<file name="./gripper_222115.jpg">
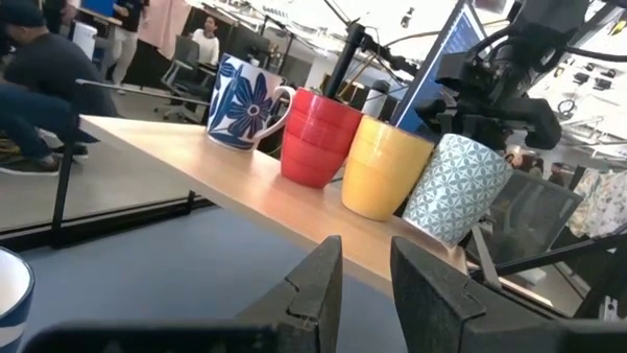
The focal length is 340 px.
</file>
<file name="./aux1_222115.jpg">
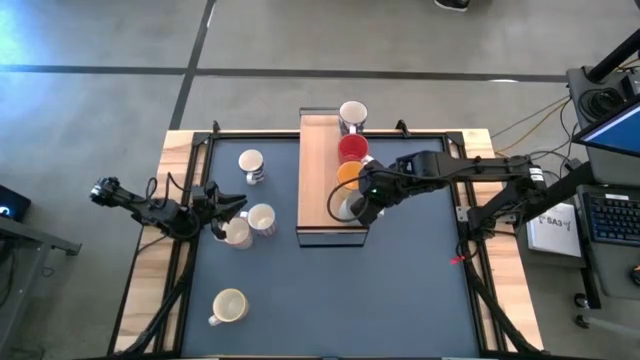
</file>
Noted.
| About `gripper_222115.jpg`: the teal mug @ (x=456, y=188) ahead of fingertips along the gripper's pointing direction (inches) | 8.6 |
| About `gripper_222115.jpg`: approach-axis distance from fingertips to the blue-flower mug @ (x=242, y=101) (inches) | 13.2 |
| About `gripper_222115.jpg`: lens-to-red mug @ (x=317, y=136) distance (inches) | 15.1 |
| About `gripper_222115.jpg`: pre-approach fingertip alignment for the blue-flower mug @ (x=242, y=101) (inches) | 5.1 left, then 0.7 up |
